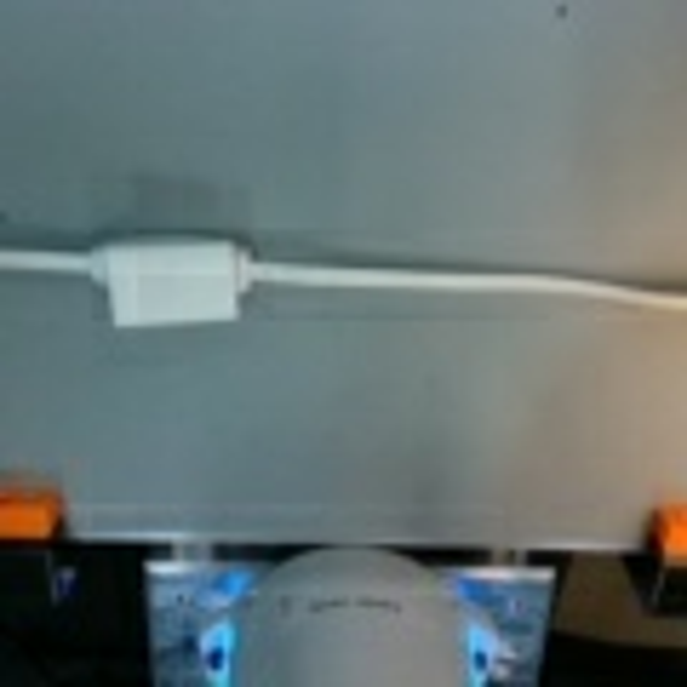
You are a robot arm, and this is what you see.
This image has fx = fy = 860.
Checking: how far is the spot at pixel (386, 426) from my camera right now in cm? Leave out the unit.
36.7
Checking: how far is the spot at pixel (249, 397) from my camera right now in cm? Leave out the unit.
36.0
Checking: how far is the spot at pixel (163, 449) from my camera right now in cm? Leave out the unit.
37.0
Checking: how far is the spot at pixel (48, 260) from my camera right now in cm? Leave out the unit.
32.4
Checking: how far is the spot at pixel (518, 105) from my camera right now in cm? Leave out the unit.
31.1
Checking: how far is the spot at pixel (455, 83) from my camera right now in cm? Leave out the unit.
30.8
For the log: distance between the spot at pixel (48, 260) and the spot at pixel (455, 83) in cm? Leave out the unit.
16.2
